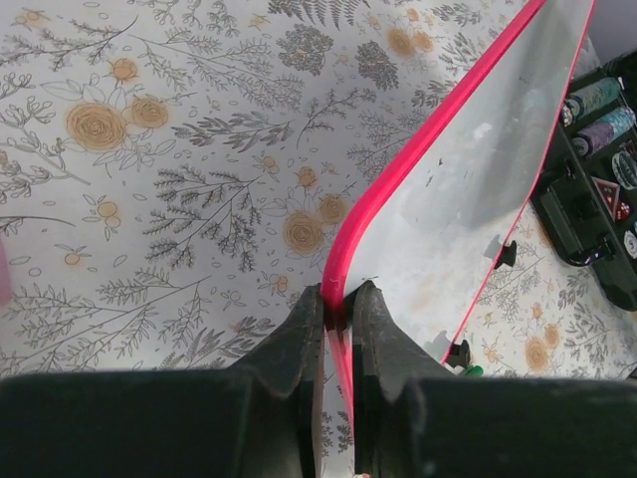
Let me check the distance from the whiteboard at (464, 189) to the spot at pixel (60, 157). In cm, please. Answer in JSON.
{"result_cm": 28.2}
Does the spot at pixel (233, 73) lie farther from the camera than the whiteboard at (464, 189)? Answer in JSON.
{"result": true}
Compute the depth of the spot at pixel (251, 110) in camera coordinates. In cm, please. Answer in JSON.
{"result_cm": 40.0}
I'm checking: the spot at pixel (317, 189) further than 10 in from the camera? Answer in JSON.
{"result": true}
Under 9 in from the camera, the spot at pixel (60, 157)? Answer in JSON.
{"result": false}
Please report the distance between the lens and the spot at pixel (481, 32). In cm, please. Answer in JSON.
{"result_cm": 60.4}
